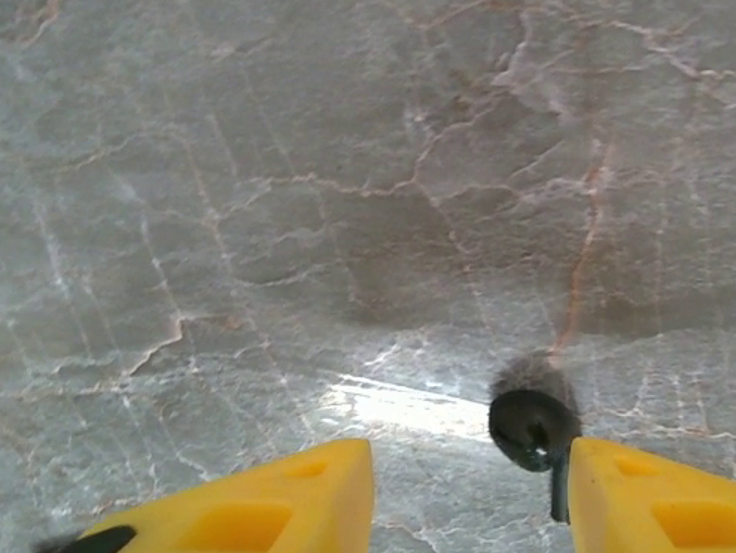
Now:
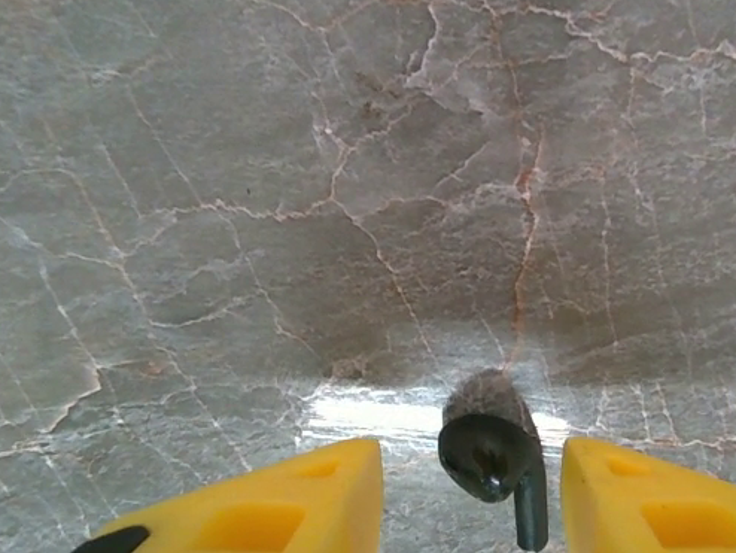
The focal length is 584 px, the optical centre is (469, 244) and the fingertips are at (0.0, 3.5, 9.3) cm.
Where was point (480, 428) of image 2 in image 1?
[527, 403]
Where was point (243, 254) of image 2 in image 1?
[327, 224]
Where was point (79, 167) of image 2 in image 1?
[189, 134]
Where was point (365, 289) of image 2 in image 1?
[435, 266]
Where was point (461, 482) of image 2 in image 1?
[507, 450]
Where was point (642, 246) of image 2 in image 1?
[694, 247]
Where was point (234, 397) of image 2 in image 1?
[303, 356]
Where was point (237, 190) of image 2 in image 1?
[329, 165]
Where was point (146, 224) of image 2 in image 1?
[242, 190]
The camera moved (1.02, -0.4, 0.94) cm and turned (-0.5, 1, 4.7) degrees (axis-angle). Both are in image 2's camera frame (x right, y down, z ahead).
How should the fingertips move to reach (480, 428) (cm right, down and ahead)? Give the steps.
Match in image 1: (527, 403)
Lens distortion: small
With the camera's turn undone = (527, 403) rotated by (0.5, -1, -4.7) degrees = (529, 392)
Disparity in x = 529 - 480 = 49 px
Pixels from centre = 529 - 469 = 60 px
Depth = (focal length × move right - pixels from centre × move ahead) / disparity = (584 × 1.02 - 60 × 0.94) / 49 = (595.68 - 56.4) / 49 = 539.28 / 49 = 11.0 cm
Right of the camera = (x - centre x) × depth / focal length = (480 - 469) × 11.0 / 584 = 0.2 cm
Down from the camera = (y - centre y) × depth / focal length = (428 - 244) × 11.0 / 584 = 3.5 cm
From the fingertips = (right, down, depth) - fingertips = (0.2, 3.5, 11.0) - (0.0, 3.5, 9.3) = (0.2, 0.0, 1.7) cm
Between the fingers? no
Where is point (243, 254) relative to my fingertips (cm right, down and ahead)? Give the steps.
Match in image 1: (327, 224)
Lens distortion: small
With the camera's turn undone = (327, 224) rotated by (0.5, -1, -4.7) degrees = (315, 231)
Disparity in x = 315 - 243 = 72 px
Pixels from centre = 315 - 469 = -154 px
Depth = (focal length × move right - pixels from centre × move ahead) / disparity = (584 × 1.02 - (-154) × 0.94) / 72 = (595.68 - (-144.76)) / 72 = 740.44 / 72 = 10.3 cm
Right of the camera = (x - centre x) × depth / focal length = (243 - 469) × 10.3 / 584 = -4.0 cm
Down from the camera = (y - centre y) × depth / focal length = (254 - 244) × 10.3 / 584 = 0.2 cm
From the fingertips = (right, down, depth) - fingertips = (-4.0, 0.2, 10.3) - (0.0, 3.5, 9.3) = (-4.0, -3.3, 1.0) cm
Between the fingers? no
